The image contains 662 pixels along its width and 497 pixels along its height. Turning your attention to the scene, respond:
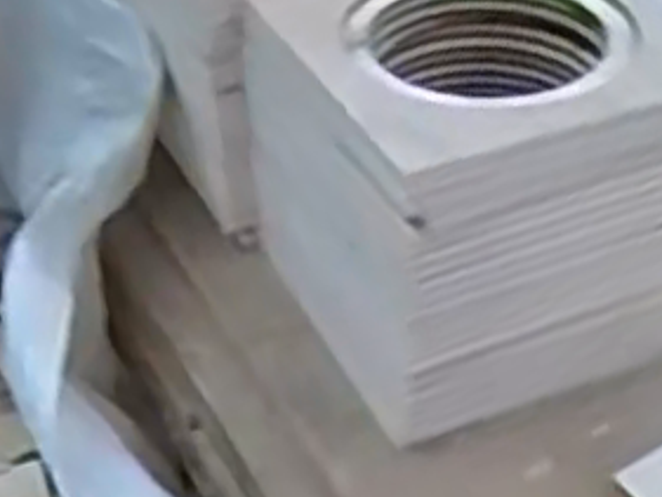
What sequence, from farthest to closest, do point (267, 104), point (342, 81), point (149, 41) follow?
1. point (149, 41)
2. point (267, 104)
3. point (342, 81)

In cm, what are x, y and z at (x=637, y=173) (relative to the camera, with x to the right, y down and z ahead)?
(9.2, -2.3, 43.7)

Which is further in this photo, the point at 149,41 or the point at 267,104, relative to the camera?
the point at 149,41

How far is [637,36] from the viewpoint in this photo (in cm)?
45.8

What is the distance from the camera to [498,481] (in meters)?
0.455

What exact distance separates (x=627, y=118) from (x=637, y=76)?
0.053ft

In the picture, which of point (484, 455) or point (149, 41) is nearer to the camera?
point (484, 455)

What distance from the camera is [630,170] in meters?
0.435

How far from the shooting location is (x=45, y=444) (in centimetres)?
42.3

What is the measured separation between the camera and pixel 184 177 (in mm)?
582

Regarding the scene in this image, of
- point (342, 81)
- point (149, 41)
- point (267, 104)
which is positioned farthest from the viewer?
point (149, 41)

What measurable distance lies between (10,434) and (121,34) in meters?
0.188

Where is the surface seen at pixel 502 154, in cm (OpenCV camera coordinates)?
(4.9, -2.7, 40.9)

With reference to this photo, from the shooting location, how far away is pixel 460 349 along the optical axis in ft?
1.480

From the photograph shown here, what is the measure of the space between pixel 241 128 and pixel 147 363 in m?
0.101

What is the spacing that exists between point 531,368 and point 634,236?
0.054 m

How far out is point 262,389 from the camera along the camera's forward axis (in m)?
0.519

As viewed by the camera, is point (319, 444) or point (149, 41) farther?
point (149, 41)

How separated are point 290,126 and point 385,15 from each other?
0.049m

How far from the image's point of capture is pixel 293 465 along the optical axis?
468 mm

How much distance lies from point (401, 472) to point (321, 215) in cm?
8.9

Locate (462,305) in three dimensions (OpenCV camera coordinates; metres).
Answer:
(0.040, 0.017, 0.439)

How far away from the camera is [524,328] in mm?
458
